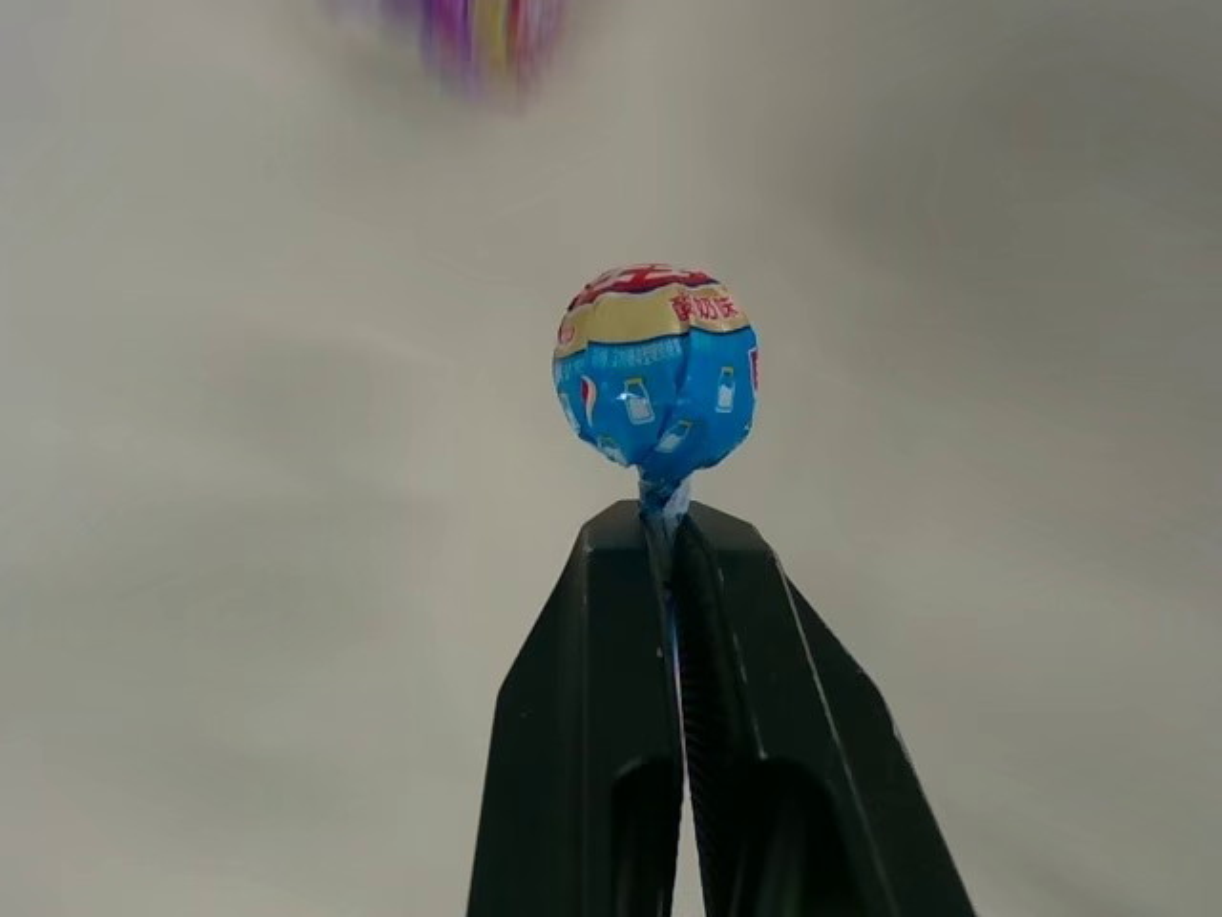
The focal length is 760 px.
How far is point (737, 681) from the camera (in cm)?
6.5
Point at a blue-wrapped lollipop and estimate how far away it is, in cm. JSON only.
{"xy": [655, 367], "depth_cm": 8.8}
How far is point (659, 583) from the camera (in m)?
0.075
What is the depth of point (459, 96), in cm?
16.4
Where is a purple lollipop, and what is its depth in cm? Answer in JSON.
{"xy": [476, 35], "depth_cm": 16.2}
